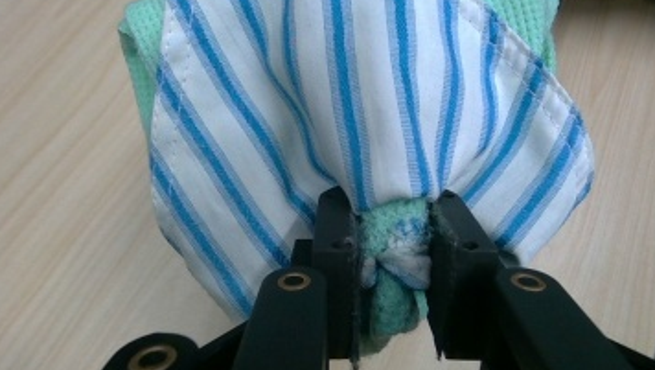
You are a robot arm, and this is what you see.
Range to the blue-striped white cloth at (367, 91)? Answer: The range from the camera to the blue-striped white cloth at (367, 91) is 86 millimeters.
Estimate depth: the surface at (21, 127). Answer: The distance from the camera to the surface at (21, 127) is 249 millimeters.
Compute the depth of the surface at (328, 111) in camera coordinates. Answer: In camera coordinates, the surface at (328, 111) has a depth of 88 millimeters.
